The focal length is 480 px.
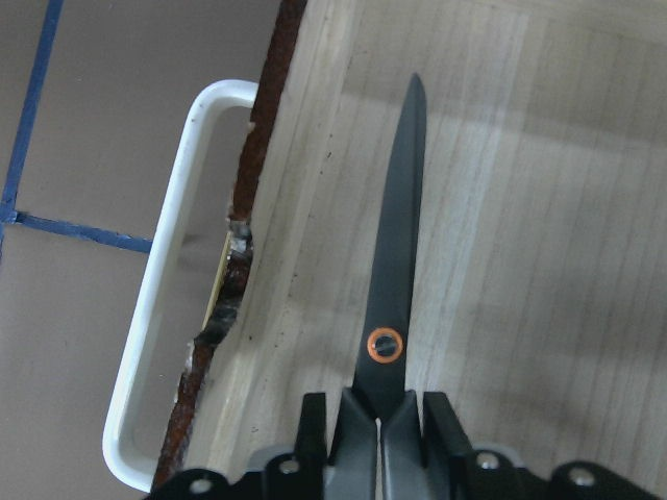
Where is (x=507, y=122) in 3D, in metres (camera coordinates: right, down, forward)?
(0.078, -0.058, 0.222)

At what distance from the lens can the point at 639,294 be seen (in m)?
0.221

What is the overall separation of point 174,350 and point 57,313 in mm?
85

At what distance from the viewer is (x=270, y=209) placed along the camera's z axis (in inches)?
6.89

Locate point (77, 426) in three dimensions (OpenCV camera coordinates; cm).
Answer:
(-18.2, 12.4, 33.5)

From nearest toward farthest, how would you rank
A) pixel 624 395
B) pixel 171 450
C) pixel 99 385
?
pixel 171 450 < pixel 624 395 < pixel 99 385

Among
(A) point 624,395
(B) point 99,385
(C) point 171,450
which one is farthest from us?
(B) point 99,385

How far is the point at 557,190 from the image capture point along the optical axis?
22.2 cm

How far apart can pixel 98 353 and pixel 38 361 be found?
0.042 m

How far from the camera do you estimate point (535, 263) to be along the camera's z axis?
0.222m

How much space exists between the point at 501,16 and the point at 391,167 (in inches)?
4.44

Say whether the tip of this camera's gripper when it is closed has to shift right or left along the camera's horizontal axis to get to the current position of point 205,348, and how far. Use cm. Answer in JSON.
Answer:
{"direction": "left", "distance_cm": 5.5}

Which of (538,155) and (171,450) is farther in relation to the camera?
(538,155)

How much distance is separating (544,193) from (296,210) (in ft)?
0.376

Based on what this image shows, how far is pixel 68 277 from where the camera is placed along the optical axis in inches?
13.26

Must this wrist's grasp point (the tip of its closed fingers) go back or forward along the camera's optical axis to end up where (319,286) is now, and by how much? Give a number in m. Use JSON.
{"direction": "forward", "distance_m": 0.062}

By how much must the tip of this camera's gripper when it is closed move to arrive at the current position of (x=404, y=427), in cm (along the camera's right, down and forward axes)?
(0.9, -0.2, -0.9)

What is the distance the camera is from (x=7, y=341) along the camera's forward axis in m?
0.335

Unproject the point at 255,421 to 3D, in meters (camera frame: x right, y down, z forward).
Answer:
(-0.037, 0.078, 0.218)

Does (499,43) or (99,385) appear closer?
(499,43)

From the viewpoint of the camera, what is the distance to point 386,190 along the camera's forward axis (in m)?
0.162

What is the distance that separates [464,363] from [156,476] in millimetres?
135

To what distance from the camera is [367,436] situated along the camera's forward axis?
151 millimetres

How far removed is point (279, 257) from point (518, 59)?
0.466ft

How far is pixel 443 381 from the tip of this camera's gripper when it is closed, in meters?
0.071

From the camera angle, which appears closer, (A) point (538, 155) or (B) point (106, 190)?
(A) point (538, 155)

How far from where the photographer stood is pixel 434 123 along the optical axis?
0.732ft
